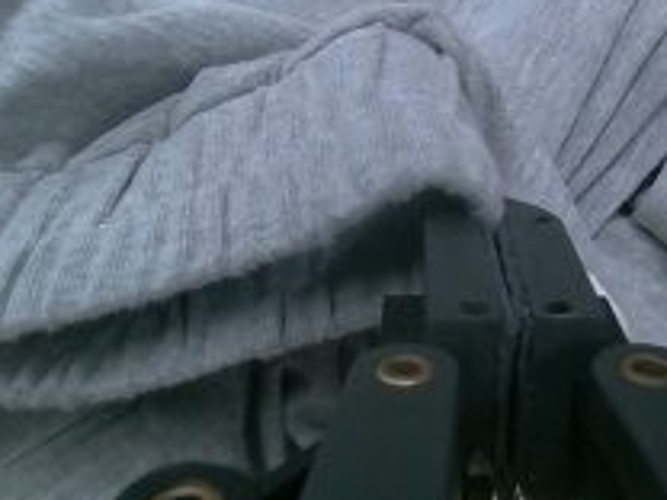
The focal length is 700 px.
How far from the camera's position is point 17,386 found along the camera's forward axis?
12.4 cm

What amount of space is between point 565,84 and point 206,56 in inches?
3.36

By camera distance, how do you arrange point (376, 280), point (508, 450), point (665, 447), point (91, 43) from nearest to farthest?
1. point (665, 447)
2. point (508, 450)
3. point (376, 280)
4. point (91, 43)

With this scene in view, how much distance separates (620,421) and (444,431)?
1.6 cm

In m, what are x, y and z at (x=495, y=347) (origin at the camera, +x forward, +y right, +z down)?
(0.078, 0.018, 0.011)

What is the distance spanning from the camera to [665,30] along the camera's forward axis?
0.539 feet

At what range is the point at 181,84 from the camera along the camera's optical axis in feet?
0.52

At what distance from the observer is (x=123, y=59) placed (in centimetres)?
15.0

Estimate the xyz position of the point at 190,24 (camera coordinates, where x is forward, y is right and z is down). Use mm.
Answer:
(156, -31, -50)

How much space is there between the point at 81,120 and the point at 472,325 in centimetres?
10.7

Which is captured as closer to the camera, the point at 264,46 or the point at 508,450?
the point at 508,450

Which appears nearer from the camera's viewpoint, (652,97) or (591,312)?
(591,312)

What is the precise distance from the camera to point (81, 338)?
0.423 ft

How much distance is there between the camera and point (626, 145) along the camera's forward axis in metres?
0.17

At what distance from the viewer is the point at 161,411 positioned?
14.9 cm

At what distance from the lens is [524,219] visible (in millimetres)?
104

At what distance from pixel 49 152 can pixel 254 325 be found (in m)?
0.06
